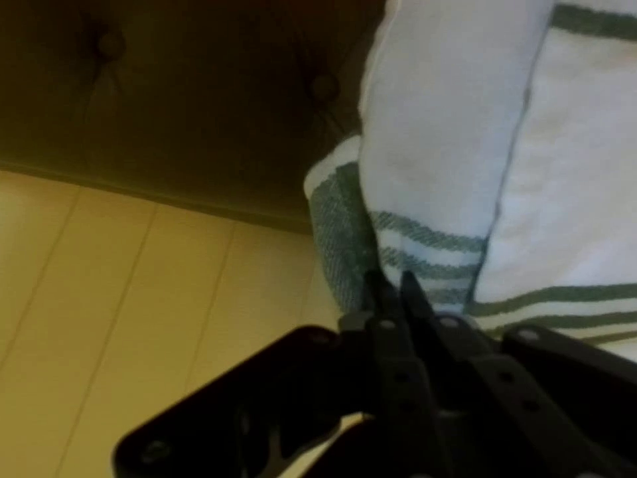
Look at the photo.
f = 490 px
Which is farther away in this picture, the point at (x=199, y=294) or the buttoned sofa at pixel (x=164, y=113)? The point at (x=199, y=294).
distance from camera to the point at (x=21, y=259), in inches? Roughly 17.2 inches.
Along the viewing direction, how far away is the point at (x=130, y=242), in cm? Roughly 44.8 centimetres.
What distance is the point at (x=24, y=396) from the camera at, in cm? Roughly 39.9 centimetres.
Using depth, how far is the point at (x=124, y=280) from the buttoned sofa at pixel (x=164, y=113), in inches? Roughly 6.6 inches.
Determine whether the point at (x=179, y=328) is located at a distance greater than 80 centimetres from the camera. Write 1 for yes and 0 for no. 0
